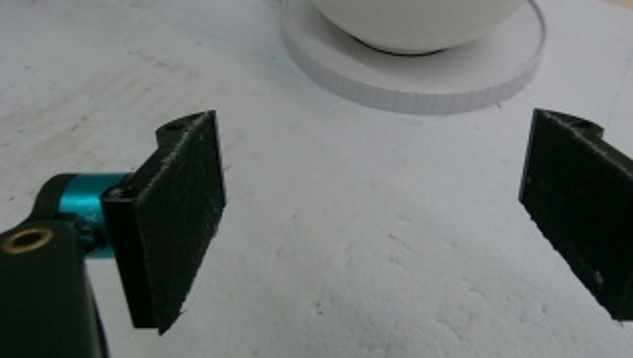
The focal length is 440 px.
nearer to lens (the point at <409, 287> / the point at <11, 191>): the point at <409, 287>
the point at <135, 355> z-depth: 0.158 m
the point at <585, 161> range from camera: 0.086 m
